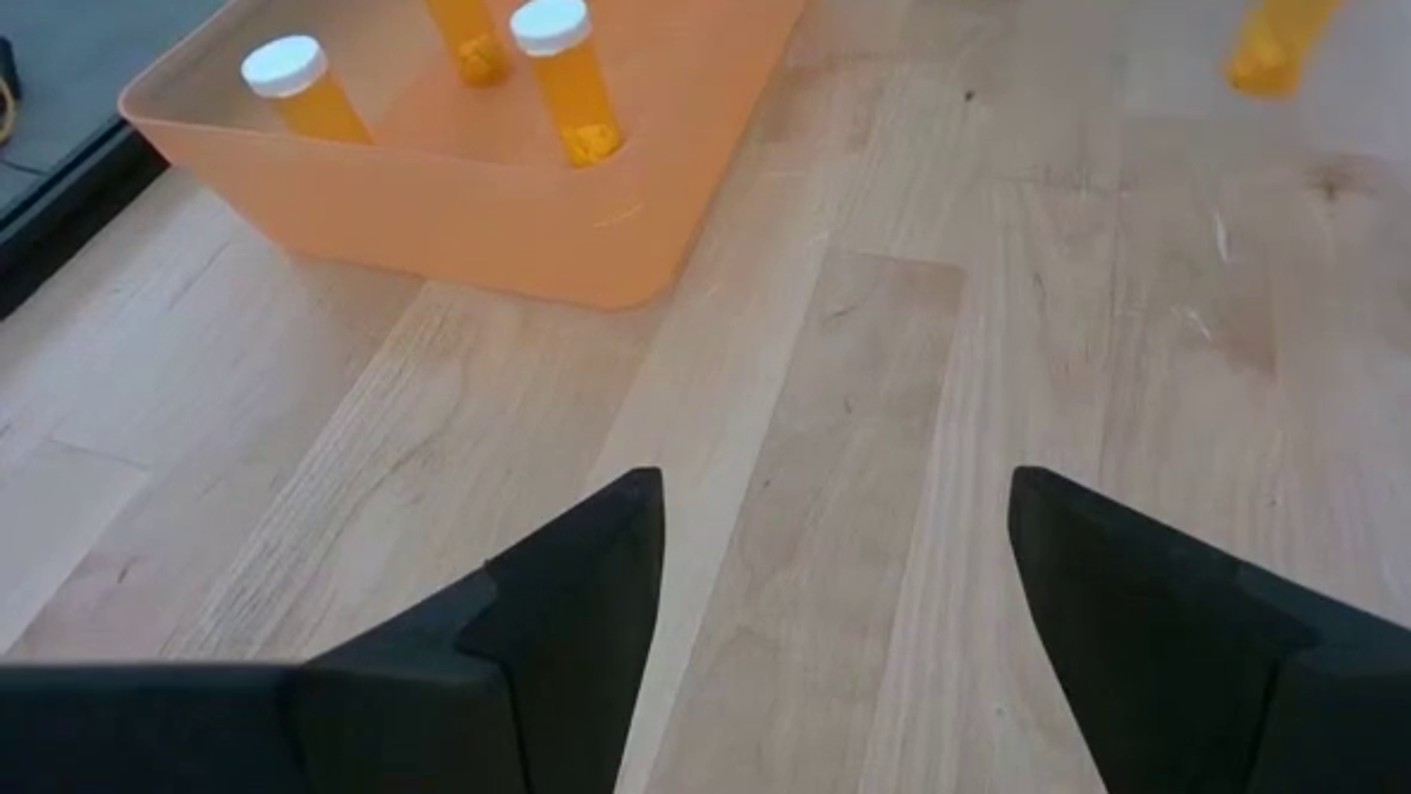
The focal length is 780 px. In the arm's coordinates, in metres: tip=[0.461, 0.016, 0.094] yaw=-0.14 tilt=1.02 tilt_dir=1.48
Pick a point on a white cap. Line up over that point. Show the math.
White cap: pixel (551, 20)
Spot straight below the gripper: (848, 699)
Offset right in the image ~ -0.086 m
Offset up in the image ~ 0.197 m
Image right, in the arm's axes = (cos(yaw), sin(yaw)) = (cos(-0.14), sin(-0.14)) = (0.990, -0.140)
Image up, in the arm's axes = (-sin(yaw), cos(yaw)) = (0.140, 0.990)
Move = offset right * image right + offset up * image up = -0.086 * (0.990, -0.140) + 0.197 * (0.140, 0.990) = (-0.058, 0.207) m
Goal = tip + move = (0.461, 0.016) + (-0.058, 0.207) = (0.403, 0.223) m
Length of the move = sqrt((-0.058)**2 + 0.207**2) = 0.215 m
Lined up to begin with (within 0.02 m)? 0.215 >= 0.02, so no
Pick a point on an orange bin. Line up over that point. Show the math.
Orange bin: pixel (460, 204)
Spot straight below the gripper: (848, 699)
Offset right in the image ~ -0.107 m
Offset up in the image ~ 0.127 m
Image right, in the arm's axes = (cos(yaw), sin(yaw)) = (cos(-0.14), sin(-0.14)) = (0.990, -0.140)
Image up, in the arm's axes = (-sin(yaw), cos(yaw)) = (0.140, 0.990)
Move = offset right * image right + offset up * image up = -0.107 * (0.990, -0.140) + 0.127 * (0.140, 0.990) = (-0.088, 0.141) m
Goal = tip + move = (0.461, 0.016) + (-0.088, 0.141) = (0.373, 0.157) m
Length of the move = sqrt((-0.088)**2 + 0.141**2) = 0.166 m
Lined up to begin with (within 0.02 m)? 0.166 >= 0.02, so no
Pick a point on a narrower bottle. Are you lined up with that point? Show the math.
Narrower bottle: pixel (283, 72)
Spot straight below the gripper: (848, 699)
Offset right in the image ~ -0.176 m
Offset up in the image ~ 0.183 m
Image right, in the arm's axes = (cos(yaw), sin(yaw)) = (cos(-0.14), sin(-0.14)) = (0.990, -0.140)
Image up, in the arm's axes = (-sin(yaw), cos(yaw)) = (0.140, 0.990)
Move = offset right * image right + offset up * image up = -0.176 * (0.990, -0.140) + 0.183 * (0.140, 0.990) = (-0.149, 0.206) m
Goal = tip + move = (0.461, 0.016) + (-0.149, 0.206) = (0.312, 0.222) m
Length of the move = sqrt((-0.149)**2 + 0.206**2) = 0.254 m
Lined up (within 0.02 m)? 0.254 >= 0.02, so no
